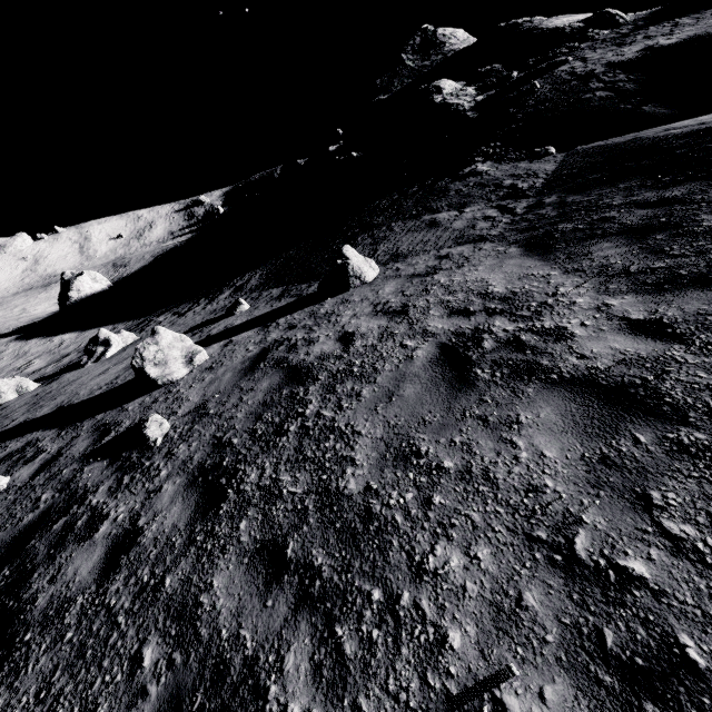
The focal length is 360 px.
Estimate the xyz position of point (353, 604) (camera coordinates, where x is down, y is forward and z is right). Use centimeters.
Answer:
(162, 233, -2)

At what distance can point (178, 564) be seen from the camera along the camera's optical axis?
3.21 m

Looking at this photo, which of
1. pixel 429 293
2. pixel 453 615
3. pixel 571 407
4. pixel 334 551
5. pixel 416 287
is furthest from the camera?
pixel 416 287

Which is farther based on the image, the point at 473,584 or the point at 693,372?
the point at 693,372

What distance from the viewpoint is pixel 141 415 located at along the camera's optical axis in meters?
6.69

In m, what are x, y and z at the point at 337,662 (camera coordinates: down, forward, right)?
(1.80, 2.09, -0.11)

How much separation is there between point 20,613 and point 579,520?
5002 mm

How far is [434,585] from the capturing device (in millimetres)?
2230

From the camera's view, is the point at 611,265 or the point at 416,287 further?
the point at 416,287

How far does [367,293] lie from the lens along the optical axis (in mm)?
8500

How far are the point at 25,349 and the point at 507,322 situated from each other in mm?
33629

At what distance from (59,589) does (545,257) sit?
7.98 m

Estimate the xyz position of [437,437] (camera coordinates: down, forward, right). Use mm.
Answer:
(755, 3287, 755)

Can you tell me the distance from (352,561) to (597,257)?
18.2 feet

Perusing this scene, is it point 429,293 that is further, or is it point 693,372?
point 429,293

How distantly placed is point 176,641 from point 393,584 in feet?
5.51

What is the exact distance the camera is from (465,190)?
14188mm

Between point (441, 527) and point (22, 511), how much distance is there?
609 cm

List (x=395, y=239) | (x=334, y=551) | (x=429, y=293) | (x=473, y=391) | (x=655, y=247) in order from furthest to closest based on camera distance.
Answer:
(x=395, y=239) → (x=429, y=293) → (x=655, y=247) → (x=473, y=391) → (x=334, y=551)

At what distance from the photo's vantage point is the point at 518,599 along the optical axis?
2008 mm

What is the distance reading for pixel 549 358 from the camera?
3674 millimetres

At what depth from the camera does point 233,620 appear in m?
2.56

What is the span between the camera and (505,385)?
11.6 ft
